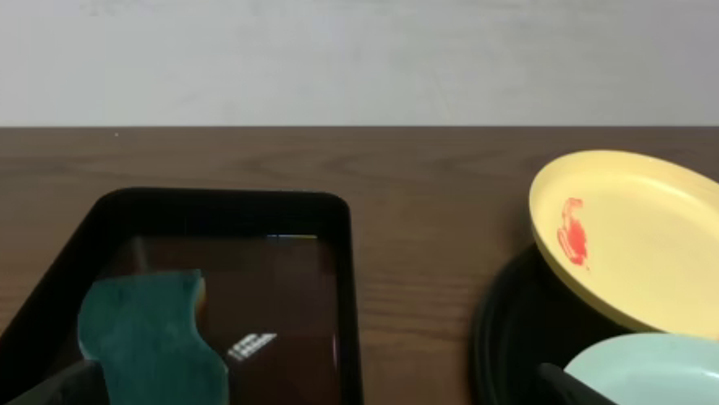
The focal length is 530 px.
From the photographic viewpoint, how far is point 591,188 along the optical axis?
44.1cm

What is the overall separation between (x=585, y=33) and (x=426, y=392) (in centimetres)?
46.9

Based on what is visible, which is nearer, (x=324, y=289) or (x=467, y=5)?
(x=324, y=289)

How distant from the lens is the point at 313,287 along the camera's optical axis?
365mm

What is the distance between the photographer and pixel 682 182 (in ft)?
1.44

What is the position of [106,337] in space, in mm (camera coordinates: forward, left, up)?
(276, 139, -74)

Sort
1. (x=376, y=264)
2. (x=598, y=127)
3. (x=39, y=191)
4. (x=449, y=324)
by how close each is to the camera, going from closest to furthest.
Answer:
(x=449, y=324)
(x=376, y=264)
(x=39, y=191)
(x=598, y=127)

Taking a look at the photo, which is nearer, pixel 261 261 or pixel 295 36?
pixel 261 261

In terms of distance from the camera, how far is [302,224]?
40.6 centimetres

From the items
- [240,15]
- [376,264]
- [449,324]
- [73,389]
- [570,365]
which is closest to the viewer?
[73,389]

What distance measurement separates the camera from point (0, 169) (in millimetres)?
480

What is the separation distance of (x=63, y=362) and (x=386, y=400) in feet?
0.62

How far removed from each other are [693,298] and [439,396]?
7.81 inches

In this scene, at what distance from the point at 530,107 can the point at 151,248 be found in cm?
46.1

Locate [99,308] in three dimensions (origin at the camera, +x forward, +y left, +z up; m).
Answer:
(0.292, 0.151, -0.062)

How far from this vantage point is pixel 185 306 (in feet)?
0.99

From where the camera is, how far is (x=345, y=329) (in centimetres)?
31.3

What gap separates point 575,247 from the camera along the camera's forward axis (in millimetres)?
392

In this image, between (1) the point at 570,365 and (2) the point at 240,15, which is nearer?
(1) the point at 570,365

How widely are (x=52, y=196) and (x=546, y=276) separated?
0.41m

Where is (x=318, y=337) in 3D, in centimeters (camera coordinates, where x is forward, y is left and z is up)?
(32.5, 2.6, -8.4)

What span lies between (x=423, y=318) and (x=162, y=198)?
0.685ft

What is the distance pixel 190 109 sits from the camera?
1.893 ft
